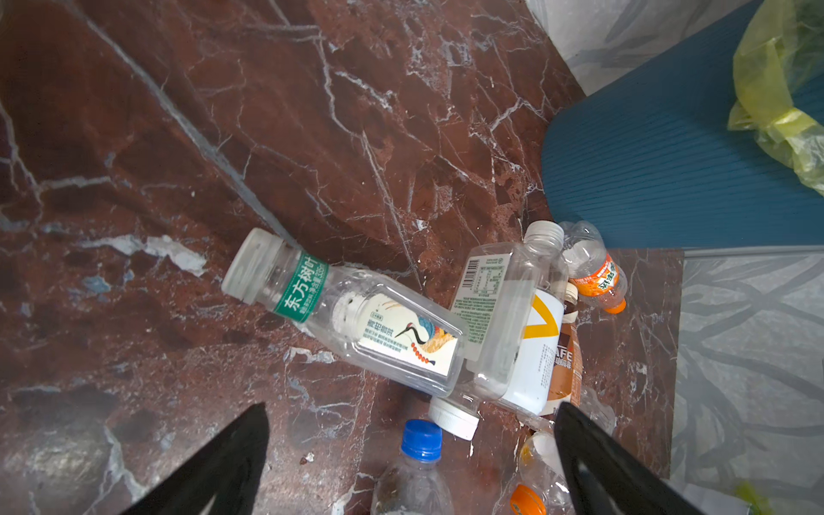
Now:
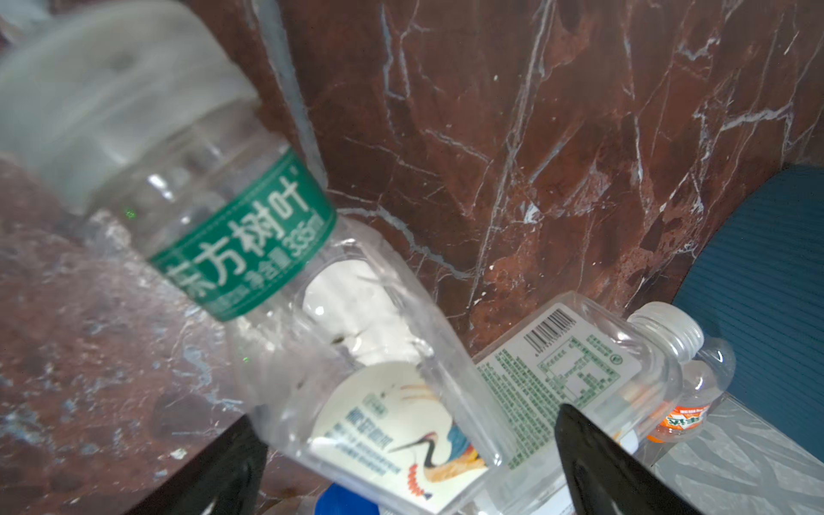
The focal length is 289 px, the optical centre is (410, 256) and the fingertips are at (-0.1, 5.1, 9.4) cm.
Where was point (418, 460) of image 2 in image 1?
[413, 340]
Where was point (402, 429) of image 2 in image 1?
[394, 324]
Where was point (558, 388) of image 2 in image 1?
[485, 294]
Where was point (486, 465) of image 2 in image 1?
[454, 337]
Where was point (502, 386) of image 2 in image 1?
[464, 315]
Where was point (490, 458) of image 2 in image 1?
[454, 332]
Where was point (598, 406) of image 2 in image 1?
[502, 287]
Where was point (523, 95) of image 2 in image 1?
[379, 181]
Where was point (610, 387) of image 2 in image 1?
[502, 274]
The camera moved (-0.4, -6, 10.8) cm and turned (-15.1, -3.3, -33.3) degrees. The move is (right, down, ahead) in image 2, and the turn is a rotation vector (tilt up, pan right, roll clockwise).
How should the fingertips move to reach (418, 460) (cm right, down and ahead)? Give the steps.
Match in image 1: (413, 340)
Lens distortion: small
Without the rotation = (413, 340) rotated by (15.1, 3.3, 33.3) degrees = (405, 259)
Shift in y = 259 - 460 = -201 px
Pixels from centre = 259 - 256 = 3 px
Depth = (focal length * move down - pixels from centre * move ahead) / shift = (289 * (-6) - 3 * 10.8) / (-201) = (-1734 - 32.4) / (-201) = -1766.4 / (-201) = 8.8 cm
Right of the camera: about 0.2 cm
Down from the camera: about 5.8 cm
From the fingertips = (right, down, depth) - fingertips = (0.2, 5.8, 8.8) - (-0.1, 5.1, 9.4) = (0.3, 0.7, -0.6) cm
Between the fingers? yes
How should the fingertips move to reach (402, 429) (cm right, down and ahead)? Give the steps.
Match in image 1: (394, 324)
Lens distortion: small
Without the rotation = (394, 324) rotated by (15.1, 3.3, 33.3) degrees = (397, 236)
Shift in y = 236 - 429 = -193 px
Pixels from centre = 236 - 256 = -20 px
Depth = (focal length * move down - pixels from centre * move ahead) / shift = (289 * (-6) - (-20) * 10.8) / (-193) = (-1734 - (-216)) / (-193) = -1518 / (-193) = 7.9 cm
Right of the camera: about -0.2 cm
Down from the camera: about 4.4 cm
From the fingertips = (right, down, depth) - fingertips = (-0.2, 4.4, 7.9) - (-0.1, 5.1, 9.4) = (-0.1, -0.7, -1.5) cm
Between the fingers? maybe
